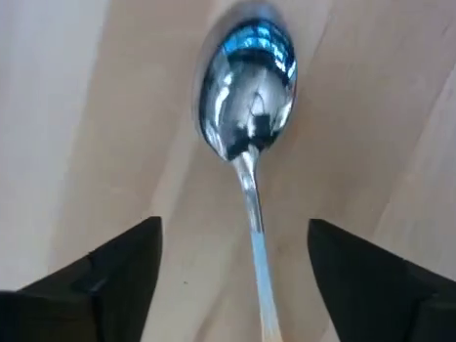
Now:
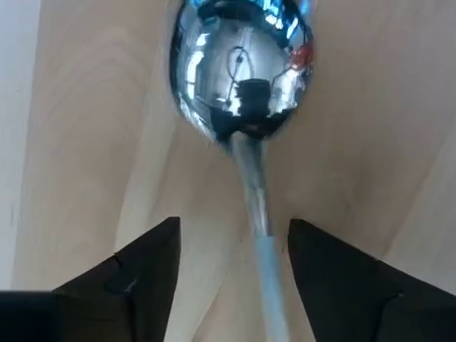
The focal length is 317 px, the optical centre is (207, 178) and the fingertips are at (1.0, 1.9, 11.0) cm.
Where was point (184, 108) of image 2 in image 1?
[208, 133]
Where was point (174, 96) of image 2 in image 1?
[200, 123]
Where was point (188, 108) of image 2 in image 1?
[213, 133]
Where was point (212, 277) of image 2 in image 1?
[217, 274]
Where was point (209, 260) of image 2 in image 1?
[215, 259]
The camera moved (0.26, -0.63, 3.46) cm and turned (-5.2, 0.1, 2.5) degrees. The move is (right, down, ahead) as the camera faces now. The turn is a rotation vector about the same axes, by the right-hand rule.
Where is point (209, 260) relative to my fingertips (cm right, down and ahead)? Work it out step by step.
In image 1: (215, 259)
Lens distortion: small
Without the rotation = (215, 259) rotated by (5.2, -0.1, -2.5) degrees = (217, 229)
Disparity in y = 229 − 260 = -31 px
Pixels from centre = 229 − 178 = 51 px
Depth = (focal length × move down − pixels from centre × move ahead) / disparity = (317 × (-0.63) − 51 × 3.46) / (-31) = (-199.71 − 176.46) / (-31) = -376.17 / (-31) = 12.1 cm
Right of the camera = (x − centre x) × depth / focal length = (209 − 207) × 12.1 / 317 = 0.1 cm
Down from the camera = (y − centre y) × depth / focal length = (260 − 178) × 12.1 / 317 = 3.1 cm
From the fingertips = (right, down, depth) − fingertips = (0.1, 3.1, 12.1) − (1.0, 1.9, 11.0) = (-0.9, 1.2, 1.1) cm
Would the fingertips close on that exact spot? maybe
